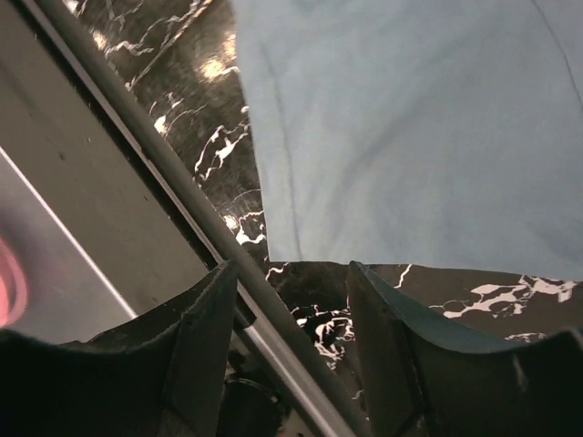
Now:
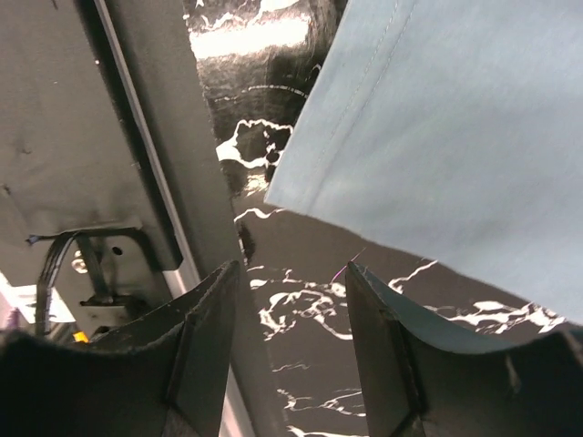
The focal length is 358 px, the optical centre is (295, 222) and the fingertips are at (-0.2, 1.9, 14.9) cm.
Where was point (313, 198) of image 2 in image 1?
[298, 248]
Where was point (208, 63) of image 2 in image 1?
[211, 194]
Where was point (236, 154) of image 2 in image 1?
[246, 237]
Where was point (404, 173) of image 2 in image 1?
[339, 210]
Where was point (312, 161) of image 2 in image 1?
[283, 225]
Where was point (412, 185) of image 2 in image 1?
[350, 215]
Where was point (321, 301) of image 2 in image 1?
[350, 324]
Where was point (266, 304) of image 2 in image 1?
[315, 337]
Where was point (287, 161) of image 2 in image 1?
[270, 230]
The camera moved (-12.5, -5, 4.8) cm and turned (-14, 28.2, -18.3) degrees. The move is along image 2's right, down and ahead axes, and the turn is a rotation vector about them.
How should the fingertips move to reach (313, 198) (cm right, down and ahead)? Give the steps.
Same point in image 1: (298, 248)
Lens distortion: small
With the camera's turn undone = (298, 248) rotated by (14, -28.2, 18.3) degrees = (113, 125)
Shift in x = 113 − 313 = -200 px
Pixels from centre = 113 − 295 = -182 px
Depth = (focal length × move right − pixels from centre × move ahead) / shift = (358 × (-12.5) − (-182) × 4.8) / (-200) = (-4475 − (-873.6)) / (-200) = -3601.4 / (-200) = 18.0 cm
Right of the camera = (x − centre x) × depth / focal length = (313 − 295) × 18.0 / 358 = 0.9 cm
Down from the camera = (y − centre y) × depth / focal length = (198 − 222) × 18.0 / 358 = -1.2 cm
From the fingertips = (right, down, depth) − fingertips = (0.9, -1.2, 18.0) − (-0.2, 1.9, 14.9) = (1.1, -3.1, 3.1) cm
Is that point where the fingertips would close? no
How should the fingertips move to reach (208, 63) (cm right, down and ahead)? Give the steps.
Same point in image 1: (211, 194)
Lens distortion: small
With the camera's turn undone = (211, 194) rotated by (14, -28.2, 18.3) degrees = (4, 8)
Shift in x = 4 − 208 = -204 px
Pixels from centre = 4 − 295 = -291 px
Depth = (focal length × move right − pixels from centre × move ahead) / shift = (358 × (-12.5) − (-291) × 4.8) / (-204) = (-4475 − (-1396.8)) / (-204) = -3078.2 / (-204) = 15.1 cm
Right of the camera = (x − centre x) × depth / focal length = (208 − 295) × 15.1 / 358 = -3.7 cm
Down from the camera = (y − centre y) × depth / focal length = (63 − 222) × 15.1 / 358 = -6.7 cm
From the fingertips = (right, down, depth) − fingertips = (-3.7, -6.7, 15.1) − (-0.2, 1.9, 14.9) = (-3.5, -8.6, 0.2) cm
Is that point where the fingertips would close? no
